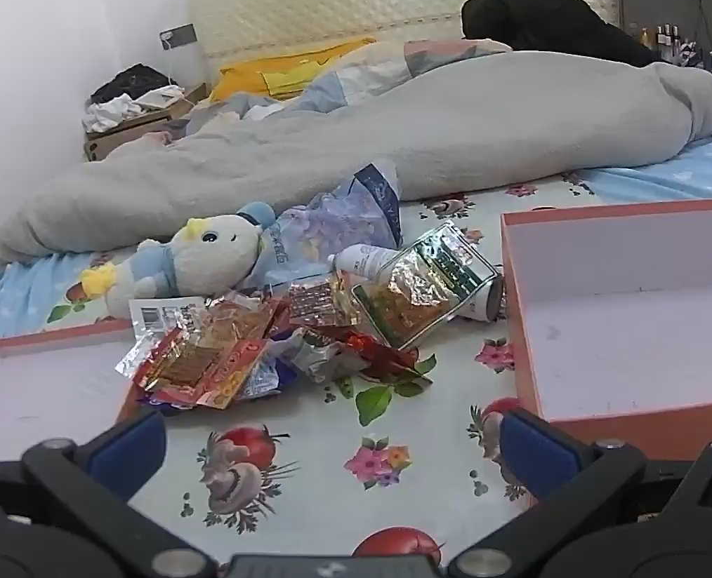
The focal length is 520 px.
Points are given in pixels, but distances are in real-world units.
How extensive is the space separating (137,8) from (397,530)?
7.953 ft

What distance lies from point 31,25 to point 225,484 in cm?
190.8

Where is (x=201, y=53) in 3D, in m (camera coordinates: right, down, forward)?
(-0.682, -1.052, 2.083)

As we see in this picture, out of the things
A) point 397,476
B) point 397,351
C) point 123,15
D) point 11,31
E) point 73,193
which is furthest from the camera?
point 123,15

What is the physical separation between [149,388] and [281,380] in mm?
153

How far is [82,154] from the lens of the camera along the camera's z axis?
1.868 metres

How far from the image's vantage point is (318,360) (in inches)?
19.98

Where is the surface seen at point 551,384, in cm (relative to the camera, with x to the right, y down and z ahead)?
(18.9, 9.2, 47.2)

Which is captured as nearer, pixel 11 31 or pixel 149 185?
pixel 149 185

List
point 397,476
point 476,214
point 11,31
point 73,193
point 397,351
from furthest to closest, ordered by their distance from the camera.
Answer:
point 11,31, point 73,193, point 476,214, point 397,351, point 397,476

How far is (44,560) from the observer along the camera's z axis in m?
0.049

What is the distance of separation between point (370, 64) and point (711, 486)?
1265mm

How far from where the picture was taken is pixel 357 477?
428mm

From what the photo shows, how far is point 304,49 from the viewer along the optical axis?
6.459 feet

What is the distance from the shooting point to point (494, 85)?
96.8 cm

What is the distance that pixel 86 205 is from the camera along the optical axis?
88.4cm

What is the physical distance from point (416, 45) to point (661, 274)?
875 millimetres

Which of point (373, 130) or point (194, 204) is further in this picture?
point (373, 130)

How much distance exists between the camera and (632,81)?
2.885ft

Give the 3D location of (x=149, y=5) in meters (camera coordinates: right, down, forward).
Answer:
(-0.930, -1.296, 1.988)

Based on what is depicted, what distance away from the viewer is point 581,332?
52.6 cm

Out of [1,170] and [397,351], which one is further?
[1,170]

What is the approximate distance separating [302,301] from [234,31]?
5.907 ft
